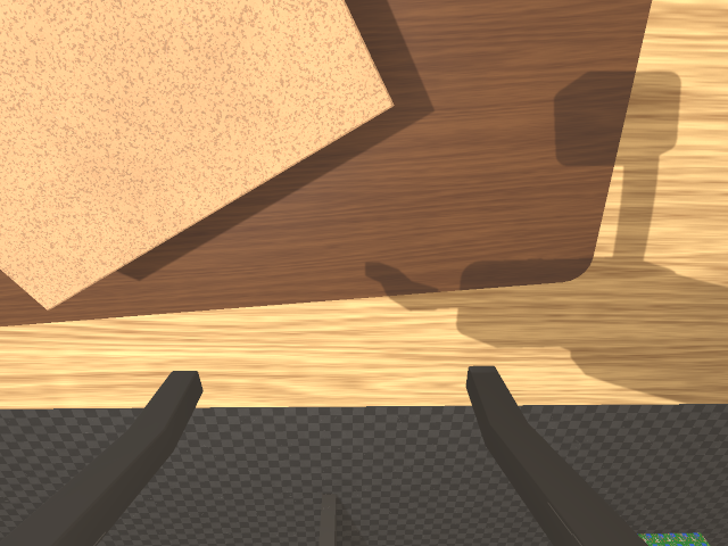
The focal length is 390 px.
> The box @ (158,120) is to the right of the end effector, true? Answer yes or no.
No.
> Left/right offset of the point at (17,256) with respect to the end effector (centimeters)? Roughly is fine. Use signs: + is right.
-16
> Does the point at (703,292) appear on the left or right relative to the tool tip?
right
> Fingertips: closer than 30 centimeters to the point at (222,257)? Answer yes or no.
Yes.
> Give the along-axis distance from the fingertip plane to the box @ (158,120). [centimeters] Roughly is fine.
8
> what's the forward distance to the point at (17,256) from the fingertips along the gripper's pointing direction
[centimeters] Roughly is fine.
8
